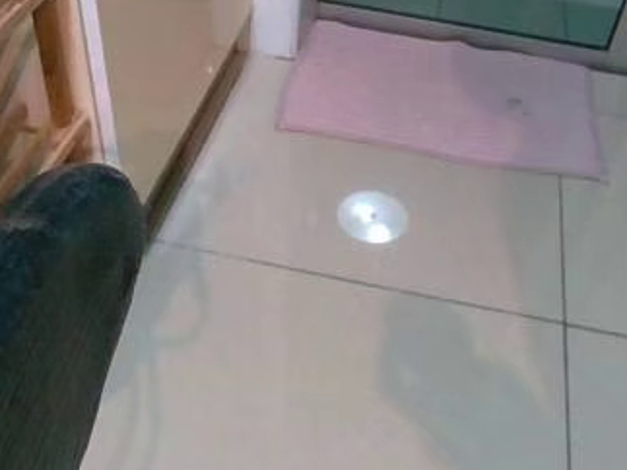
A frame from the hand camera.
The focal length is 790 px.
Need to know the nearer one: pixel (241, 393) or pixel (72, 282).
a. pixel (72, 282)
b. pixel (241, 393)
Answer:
a. pixel (72, 282)
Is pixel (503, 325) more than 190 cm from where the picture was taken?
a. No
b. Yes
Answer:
a. No
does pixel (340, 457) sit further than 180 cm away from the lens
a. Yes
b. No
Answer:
b. No
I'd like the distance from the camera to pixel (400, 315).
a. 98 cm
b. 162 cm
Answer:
a. 98 cm
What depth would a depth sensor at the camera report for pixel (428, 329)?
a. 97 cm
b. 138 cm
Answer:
a. 97 cm
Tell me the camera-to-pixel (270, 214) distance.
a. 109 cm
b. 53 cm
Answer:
a. 109 cm
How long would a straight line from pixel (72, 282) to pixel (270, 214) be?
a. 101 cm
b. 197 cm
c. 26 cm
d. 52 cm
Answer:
a. 101 cm
